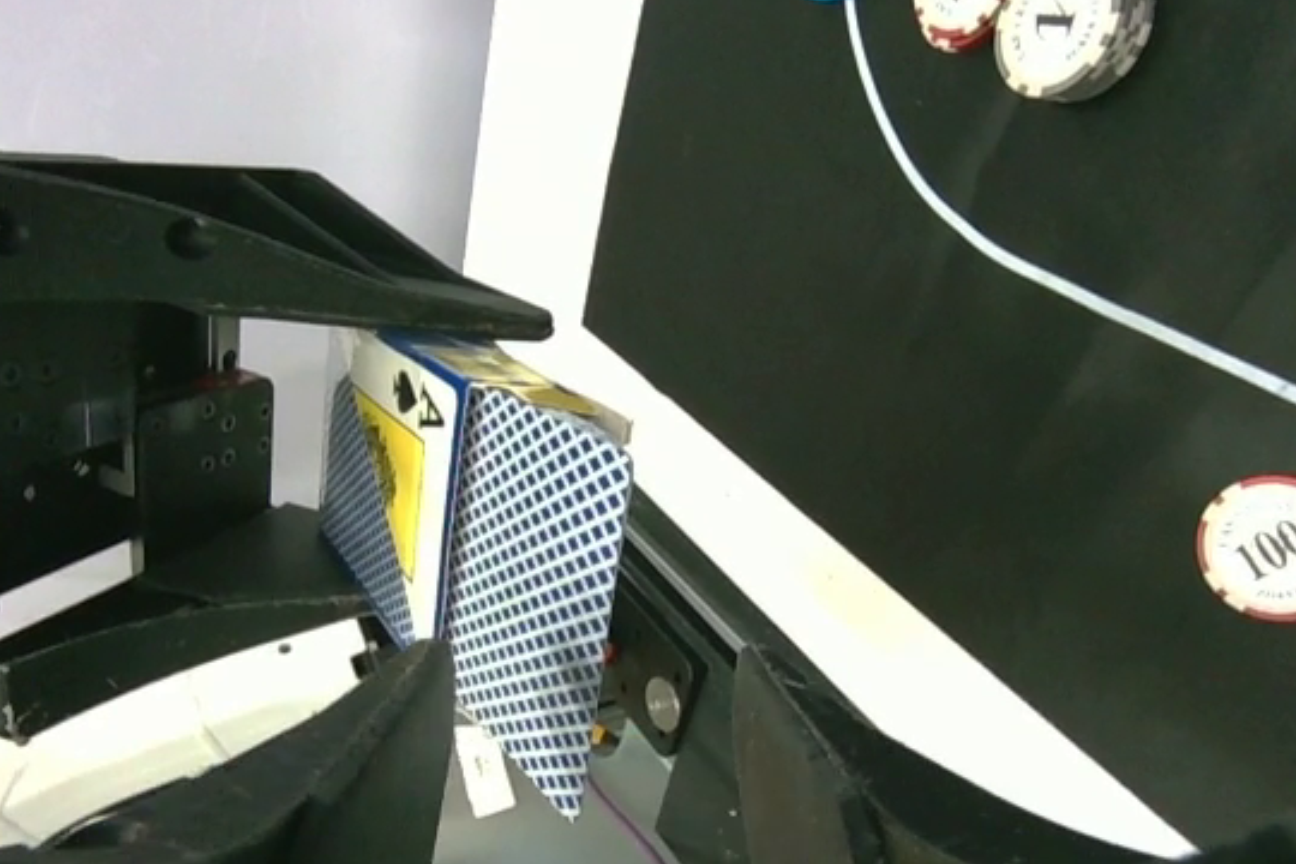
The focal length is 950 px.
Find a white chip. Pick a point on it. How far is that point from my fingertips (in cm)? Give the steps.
Where the fingertips would meet: pixel (592, 663), depth ≈ 14.9 cm
White chip: pixel (1280, 546), depth ≈ 25.1 cm
Forward = object depth - fingertip depth = 25.1 - 14.9 = 10.2 cm
Right of the fingertips ≈ 18.3 cm
Down from the fingertips ≈ -1.8 cm
Total distance = sqrt(forward^2 + right^2 + down^2) = sqrt(10.2^2 + 18.3^2 + (-1.8)^2) = 21.0 cm
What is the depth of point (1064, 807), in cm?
32.3
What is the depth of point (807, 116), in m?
0.378
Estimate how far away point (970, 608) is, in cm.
34.4
